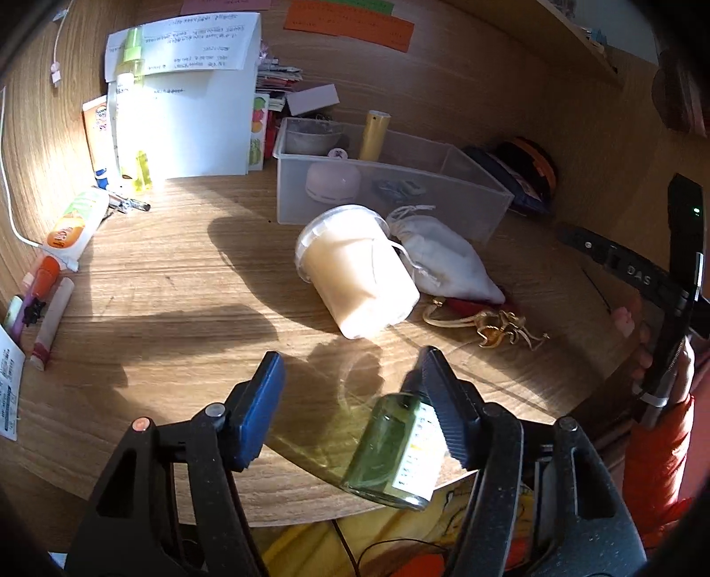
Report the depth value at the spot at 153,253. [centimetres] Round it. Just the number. 19
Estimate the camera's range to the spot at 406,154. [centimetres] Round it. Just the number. 35
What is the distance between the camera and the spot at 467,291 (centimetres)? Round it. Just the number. 20
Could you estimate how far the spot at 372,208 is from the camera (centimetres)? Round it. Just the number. 25
